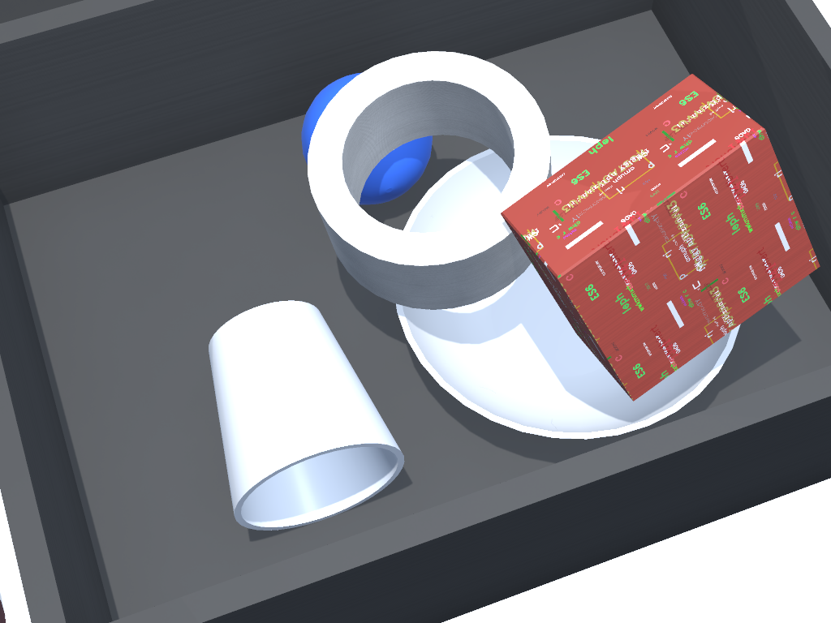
Which is nearest the camera out of the cup at (295,419) and the spot at pixel (386,307)? Return JSON.
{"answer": "cup at (295,419)"}
distance from camera to the spot at pixel (57,509) (centimetres)? Return JSON.
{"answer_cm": 53.7}
Let me know the depth of the box at (665,234). Answer in centimetres. Return JSON.
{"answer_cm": 52.0}
What's the camera depth reading for the spot at pixel (61,105) (centimetres)? Return JSON.
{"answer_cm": 64.7}
